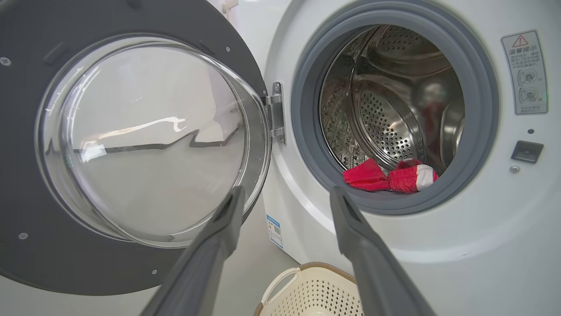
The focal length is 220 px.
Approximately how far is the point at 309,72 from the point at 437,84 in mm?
359

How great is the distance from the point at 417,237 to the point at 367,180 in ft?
0.443

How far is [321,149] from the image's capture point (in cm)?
48.9

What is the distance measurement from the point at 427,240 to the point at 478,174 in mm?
130

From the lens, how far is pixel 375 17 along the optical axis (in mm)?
270

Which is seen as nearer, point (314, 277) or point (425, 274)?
point (425, 274)

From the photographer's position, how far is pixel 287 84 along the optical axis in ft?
1.438

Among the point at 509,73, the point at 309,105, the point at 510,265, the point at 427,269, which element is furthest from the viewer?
the point at 309,105

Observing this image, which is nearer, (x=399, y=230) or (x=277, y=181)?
(x=399, y=230)

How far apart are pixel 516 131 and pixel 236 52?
40.2cm

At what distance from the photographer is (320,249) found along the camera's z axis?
51.0cm

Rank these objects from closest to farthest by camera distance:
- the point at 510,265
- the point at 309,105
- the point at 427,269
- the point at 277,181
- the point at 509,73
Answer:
the point at 509,73
the point at 510,265
the point at 427,269
the point at 309,105
the point at 277,181

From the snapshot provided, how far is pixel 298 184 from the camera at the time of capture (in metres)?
0.514

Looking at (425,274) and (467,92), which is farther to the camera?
(425,274)

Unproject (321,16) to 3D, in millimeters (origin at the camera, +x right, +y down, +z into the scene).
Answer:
(68, -219, 329)

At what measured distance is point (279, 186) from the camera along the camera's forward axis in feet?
1.809

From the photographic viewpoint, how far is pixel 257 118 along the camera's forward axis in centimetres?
44.3

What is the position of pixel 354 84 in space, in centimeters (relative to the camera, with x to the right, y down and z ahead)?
(23.2, -22.2, 64.7)

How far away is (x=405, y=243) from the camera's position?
0.352 meters

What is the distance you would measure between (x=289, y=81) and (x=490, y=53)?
30.2cm

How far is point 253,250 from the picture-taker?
702 millimetres

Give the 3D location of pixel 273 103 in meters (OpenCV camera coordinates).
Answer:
(-0.011, -0.114, 0.461)

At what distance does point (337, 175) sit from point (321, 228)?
0.127 m
